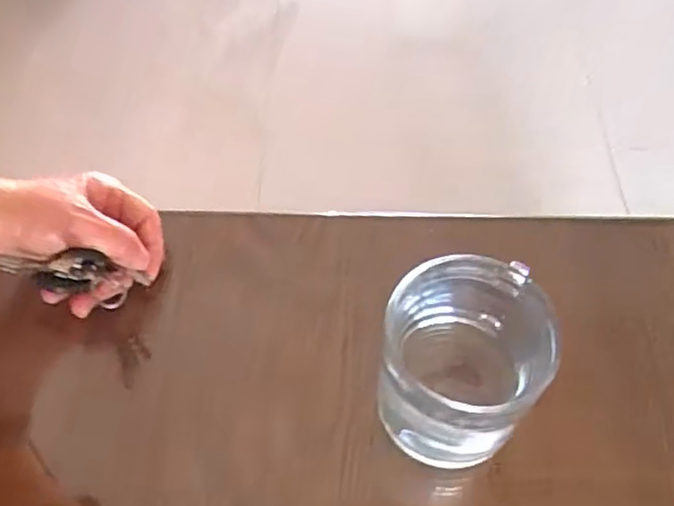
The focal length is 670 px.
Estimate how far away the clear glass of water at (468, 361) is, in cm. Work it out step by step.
Endpoints: (468, 254), (468, 467)
True span ≈ 12.3 cm
Apparent span = 467 − 254 = 213 px
Distance from the camera = focal length × true span / apparent span = 670 × 12.3 / 213 = 38.7 cm
